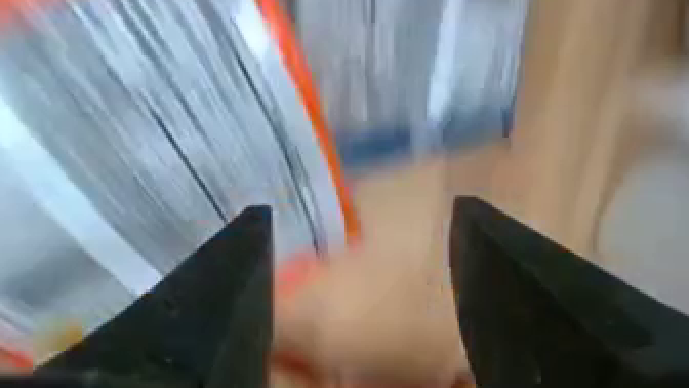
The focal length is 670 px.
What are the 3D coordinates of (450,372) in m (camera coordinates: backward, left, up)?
(-0.306, -0.045, -0.077)

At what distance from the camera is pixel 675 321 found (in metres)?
0.070

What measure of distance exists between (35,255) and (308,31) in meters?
0.086

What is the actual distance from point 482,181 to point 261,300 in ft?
0.648

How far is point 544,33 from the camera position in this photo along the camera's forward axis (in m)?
0.260

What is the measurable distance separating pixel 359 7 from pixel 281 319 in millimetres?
124

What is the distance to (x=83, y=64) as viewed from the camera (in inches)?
4.93

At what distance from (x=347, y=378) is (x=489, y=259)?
19.0 cm

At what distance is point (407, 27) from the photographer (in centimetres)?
18.4

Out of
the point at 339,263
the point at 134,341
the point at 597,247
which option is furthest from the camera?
the point at 597,247

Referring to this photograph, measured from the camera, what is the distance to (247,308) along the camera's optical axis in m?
0.078

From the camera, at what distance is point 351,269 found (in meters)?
0.257

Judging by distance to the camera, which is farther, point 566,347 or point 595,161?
point 595,161

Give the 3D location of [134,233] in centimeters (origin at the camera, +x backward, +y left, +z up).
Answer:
(-15.0, 4.8, -0.9)

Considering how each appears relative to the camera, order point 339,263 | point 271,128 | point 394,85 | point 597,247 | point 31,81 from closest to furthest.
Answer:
point 31,81, point 271,128, point 394,85, point 339,263, point 597,247

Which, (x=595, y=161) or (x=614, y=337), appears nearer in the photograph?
(x=614, y=337)

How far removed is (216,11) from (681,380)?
10.8 centimetres

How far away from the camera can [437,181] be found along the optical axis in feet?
0.858

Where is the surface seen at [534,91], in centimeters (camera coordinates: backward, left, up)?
(-26.9, -7.5, 4.1)

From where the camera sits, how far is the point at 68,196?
0.137 m

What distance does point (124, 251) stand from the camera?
15.1 cm

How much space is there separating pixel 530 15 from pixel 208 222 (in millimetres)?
157
